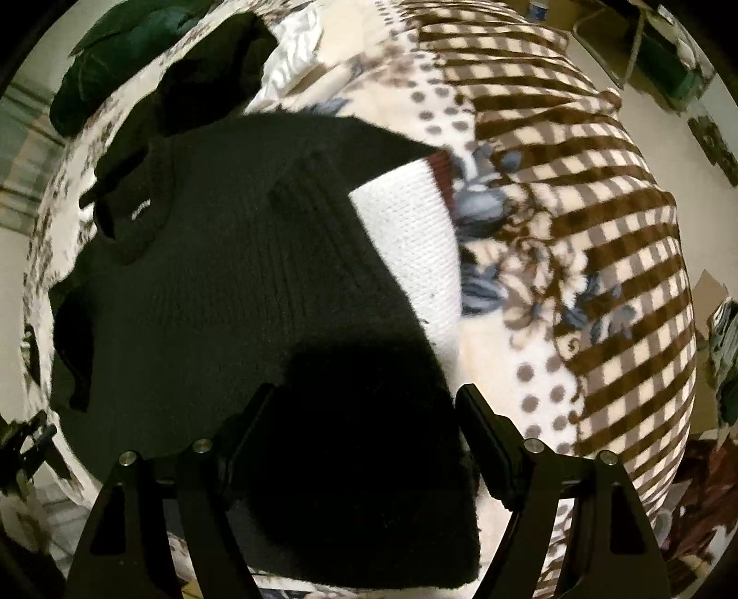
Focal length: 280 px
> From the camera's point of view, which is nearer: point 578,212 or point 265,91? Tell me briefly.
Point 578,212.
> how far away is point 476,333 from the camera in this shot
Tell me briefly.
I'd estimate 0.168 m.
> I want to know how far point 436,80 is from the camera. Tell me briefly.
Close to 0.179 m.
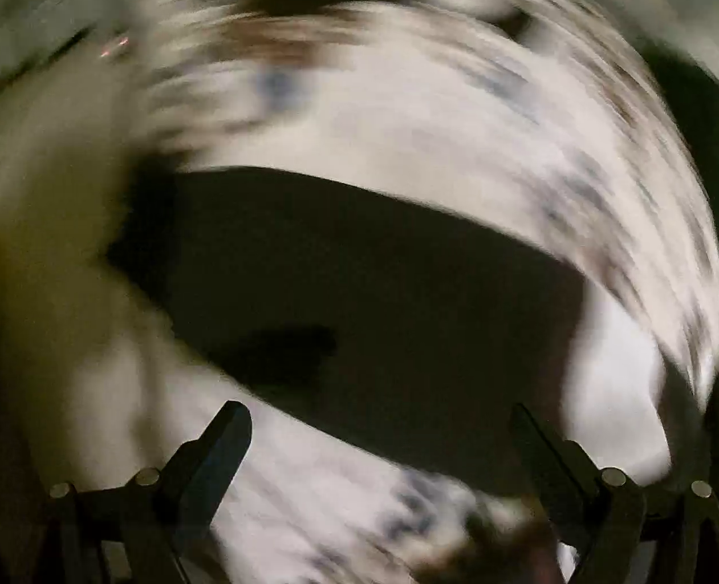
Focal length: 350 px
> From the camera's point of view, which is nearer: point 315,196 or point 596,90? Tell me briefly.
Point 315,196.
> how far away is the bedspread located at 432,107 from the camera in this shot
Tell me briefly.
I'd estimate 0.230 m.
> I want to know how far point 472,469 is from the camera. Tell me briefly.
Close to 0.202 m.
